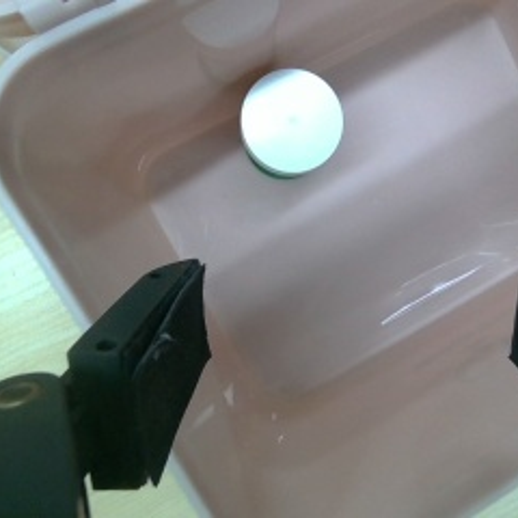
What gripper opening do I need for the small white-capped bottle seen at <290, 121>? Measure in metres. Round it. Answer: 0.04
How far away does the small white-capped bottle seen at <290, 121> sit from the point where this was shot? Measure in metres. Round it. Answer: 0.18
